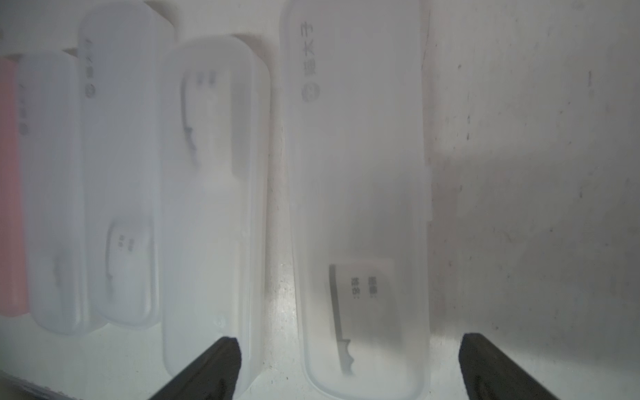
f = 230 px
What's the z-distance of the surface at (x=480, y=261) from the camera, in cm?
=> The depth is 12.1 centimetres.
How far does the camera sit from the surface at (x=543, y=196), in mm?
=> 112 millimetres.
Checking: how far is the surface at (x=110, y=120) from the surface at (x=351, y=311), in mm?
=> The distance is about 220 millimetres.
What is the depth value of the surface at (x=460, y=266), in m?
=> Around 0.124 metres.
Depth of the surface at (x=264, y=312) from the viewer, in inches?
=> 6.3 inches or so.
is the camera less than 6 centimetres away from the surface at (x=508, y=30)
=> No
